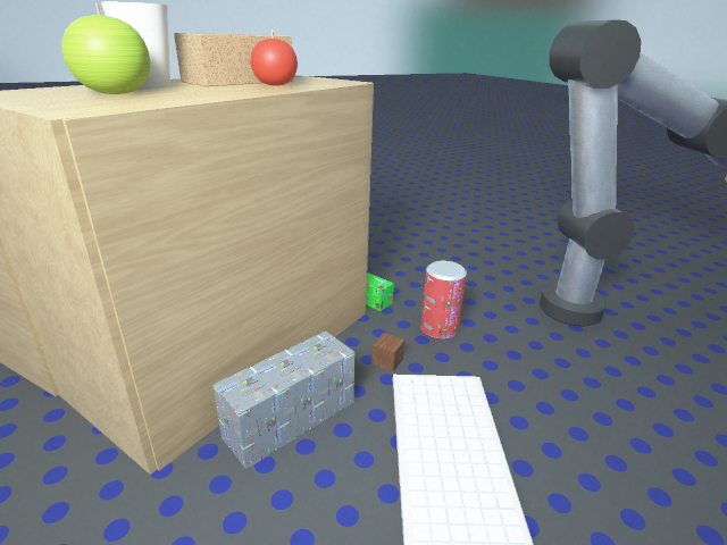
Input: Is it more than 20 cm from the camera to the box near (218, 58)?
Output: yes
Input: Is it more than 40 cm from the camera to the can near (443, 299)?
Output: yes
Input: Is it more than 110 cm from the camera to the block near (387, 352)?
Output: no
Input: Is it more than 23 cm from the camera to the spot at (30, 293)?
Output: yes
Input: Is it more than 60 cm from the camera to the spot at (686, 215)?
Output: yes
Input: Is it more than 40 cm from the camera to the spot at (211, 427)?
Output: yes
